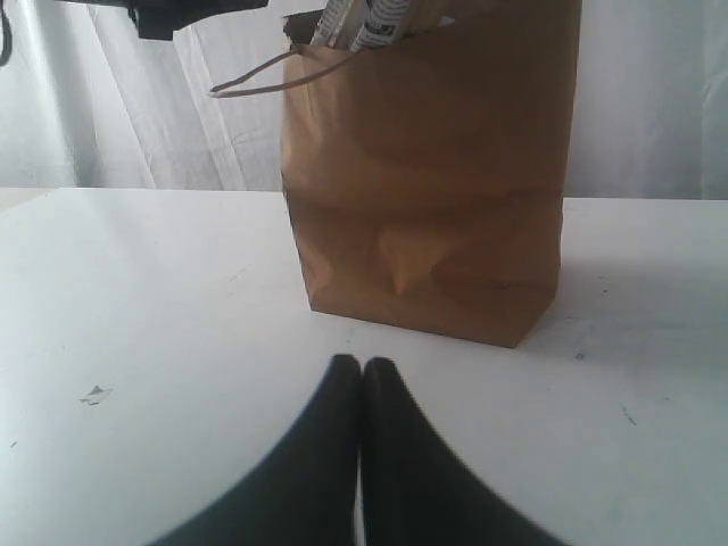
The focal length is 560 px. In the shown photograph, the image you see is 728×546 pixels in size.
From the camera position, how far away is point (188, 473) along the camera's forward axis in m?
0.41

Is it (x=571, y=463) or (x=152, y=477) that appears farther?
(x=152, y=477)

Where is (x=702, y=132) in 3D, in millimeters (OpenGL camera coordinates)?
(426, 148, -710)

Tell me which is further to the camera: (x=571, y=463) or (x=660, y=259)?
(x=660, y=259)

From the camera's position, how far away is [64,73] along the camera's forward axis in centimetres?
130.2

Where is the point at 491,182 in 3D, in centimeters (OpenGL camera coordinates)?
(9.6, 5.0, -41.9)

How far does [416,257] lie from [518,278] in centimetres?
8.4

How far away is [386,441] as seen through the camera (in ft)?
0.27

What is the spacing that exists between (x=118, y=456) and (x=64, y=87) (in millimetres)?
1160

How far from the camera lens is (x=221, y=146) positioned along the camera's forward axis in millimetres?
1146

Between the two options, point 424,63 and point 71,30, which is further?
point 71,30

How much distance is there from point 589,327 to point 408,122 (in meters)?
0.23

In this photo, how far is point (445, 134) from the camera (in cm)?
41.5

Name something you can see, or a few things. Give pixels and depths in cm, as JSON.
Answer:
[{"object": "bag", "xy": [438, 193], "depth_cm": 44.1}]

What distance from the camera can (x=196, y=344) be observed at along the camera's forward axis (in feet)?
1.85

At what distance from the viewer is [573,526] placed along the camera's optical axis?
1.037ft

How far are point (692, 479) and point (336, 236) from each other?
0.32 m

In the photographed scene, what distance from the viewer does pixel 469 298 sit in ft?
1.54
